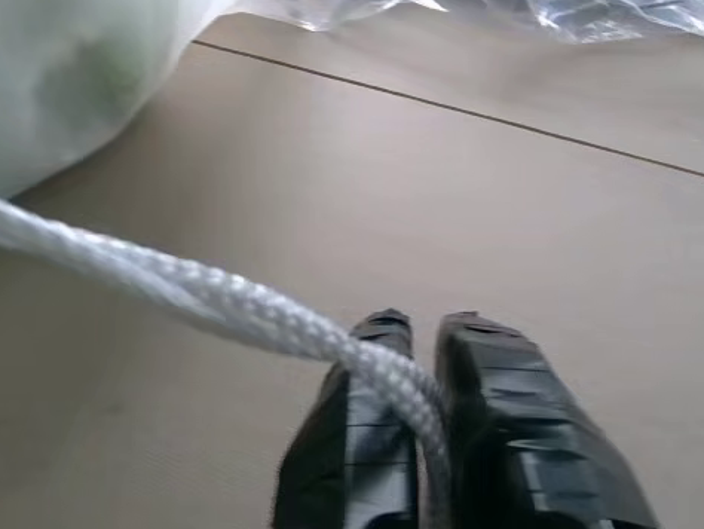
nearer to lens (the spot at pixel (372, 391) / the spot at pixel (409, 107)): spot at pixel (372, 391)
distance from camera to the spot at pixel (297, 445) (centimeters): 6.5
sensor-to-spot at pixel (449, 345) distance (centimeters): 8.0
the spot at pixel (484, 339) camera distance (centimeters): 7.7
